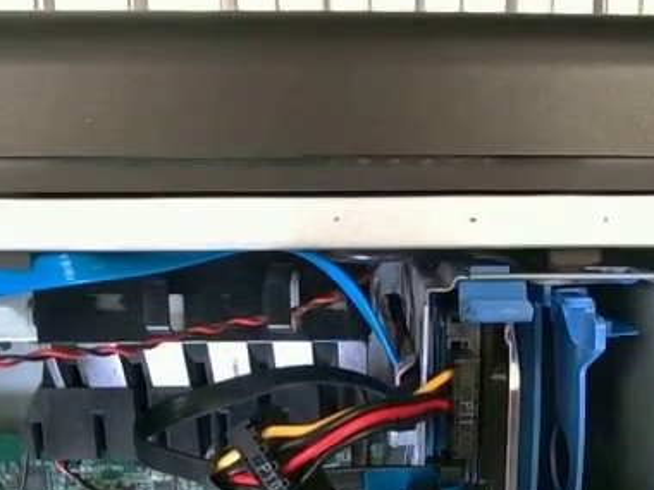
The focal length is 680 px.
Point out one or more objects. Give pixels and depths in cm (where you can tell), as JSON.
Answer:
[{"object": "disk", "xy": [499, 411], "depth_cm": 16.2}, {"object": "power connector", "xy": [272, 475]}]

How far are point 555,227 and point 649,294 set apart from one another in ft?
0.225

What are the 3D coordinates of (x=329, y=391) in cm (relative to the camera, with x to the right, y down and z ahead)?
(0.1, 4.7, 21.6)

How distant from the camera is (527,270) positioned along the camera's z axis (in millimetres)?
156

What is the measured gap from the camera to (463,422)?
161mm

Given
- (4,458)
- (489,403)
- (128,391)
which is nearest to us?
(489,403)

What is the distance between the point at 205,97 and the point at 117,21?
2.5 centimetres

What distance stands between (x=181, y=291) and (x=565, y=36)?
5.10 inches

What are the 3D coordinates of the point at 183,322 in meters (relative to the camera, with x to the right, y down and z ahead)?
(-0.043, 0.024, 0.208)

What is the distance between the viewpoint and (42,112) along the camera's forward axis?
14.3cm

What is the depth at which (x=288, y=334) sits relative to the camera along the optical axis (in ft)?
0.699

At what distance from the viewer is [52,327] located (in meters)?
0.219

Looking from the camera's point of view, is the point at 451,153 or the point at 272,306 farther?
the point at 272,306

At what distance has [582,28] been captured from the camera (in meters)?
0.141

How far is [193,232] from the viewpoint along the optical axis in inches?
5.67

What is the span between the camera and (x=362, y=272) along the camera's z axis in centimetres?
20.5

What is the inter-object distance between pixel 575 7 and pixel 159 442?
251 mm

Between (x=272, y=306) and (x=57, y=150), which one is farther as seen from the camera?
(x=272, y=306)
